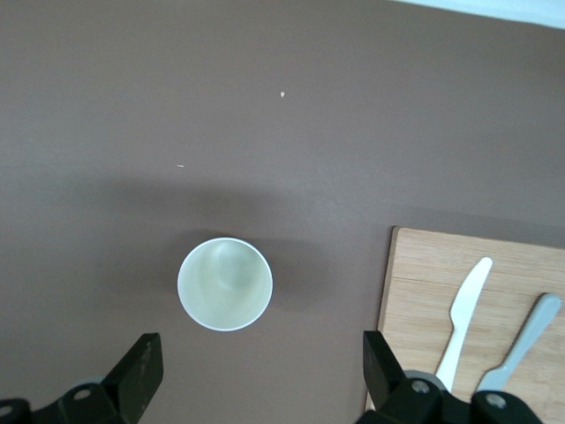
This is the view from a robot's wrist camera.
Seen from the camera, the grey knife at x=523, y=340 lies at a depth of 14 in.
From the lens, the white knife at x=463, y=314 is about 14 in away.
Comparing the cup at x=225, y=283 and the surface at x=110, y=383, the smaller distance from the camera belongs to the surface at x=110, y=383.
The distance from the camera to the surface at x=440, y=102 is 14 in.
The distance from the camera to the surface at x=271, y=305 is 14 in.
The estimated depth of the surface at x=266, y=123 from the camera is 14 in.
